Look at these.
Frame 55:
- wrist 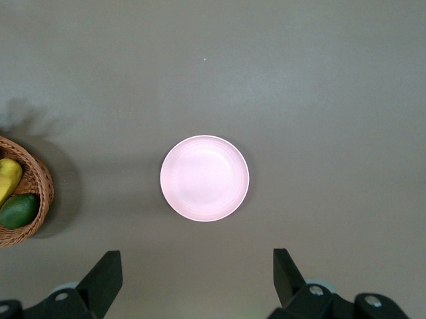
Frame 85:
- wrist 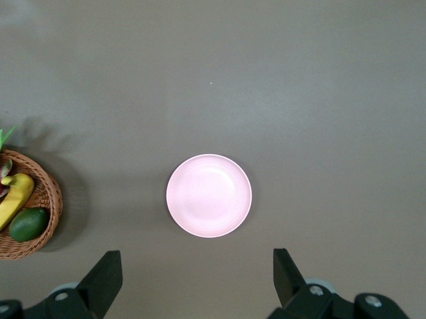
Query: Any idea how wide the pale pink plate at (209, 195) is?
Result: It measures about 0.198 m.
